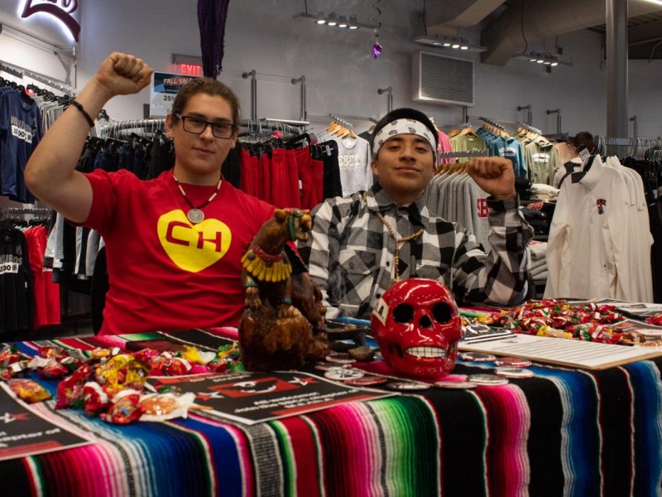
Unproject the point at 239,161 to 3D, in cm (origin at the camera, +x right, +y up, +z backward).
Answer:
(-59, 56, -416)

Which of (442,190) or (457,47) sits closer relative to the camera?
(442,190)

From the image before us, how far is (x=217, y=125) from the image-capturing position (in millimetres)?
1649

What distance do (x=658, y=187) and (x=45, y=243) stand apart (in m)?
4.43

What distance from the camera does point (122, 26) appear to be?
645cm

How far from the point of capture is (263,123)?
5.27 metres

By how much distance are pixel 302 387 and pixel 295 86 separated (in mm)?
7022

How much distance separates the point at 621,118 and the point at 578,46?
5.81 metres

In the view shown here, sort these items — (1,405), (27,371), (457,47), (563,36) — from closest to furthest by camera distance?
(1,405) → (27,371) → (457,47) → (563,36)

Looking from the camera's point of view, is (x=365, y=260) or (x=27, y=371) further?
(x=365, y=260)

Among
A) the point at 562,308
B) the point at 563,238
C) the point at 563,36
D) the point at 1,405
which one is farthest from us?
the point at 563,36

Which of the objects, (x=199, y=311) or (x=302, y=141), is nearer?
(x=199, y=311)

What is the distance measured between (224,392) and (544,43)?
9.72 meters

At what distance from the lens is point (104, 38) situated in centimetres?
633

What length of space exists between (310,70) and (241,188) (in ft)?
12.4

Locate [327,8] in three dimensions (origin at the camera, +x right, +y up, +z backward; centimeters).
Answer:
(-4, 280, -755)

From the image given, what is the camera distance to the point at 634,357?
1.05 metres

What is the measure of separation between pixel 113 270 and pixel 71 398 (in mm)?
996

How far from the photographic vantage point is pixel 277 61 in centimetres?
744

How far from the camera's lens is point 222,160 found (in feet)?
5.75

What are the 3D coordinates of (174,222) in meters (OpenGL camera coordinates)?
(-0.40, 0.07, -1.65)

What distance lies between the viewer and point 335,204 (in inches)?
79.1

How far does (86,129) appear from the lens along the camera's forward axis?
1.48 m
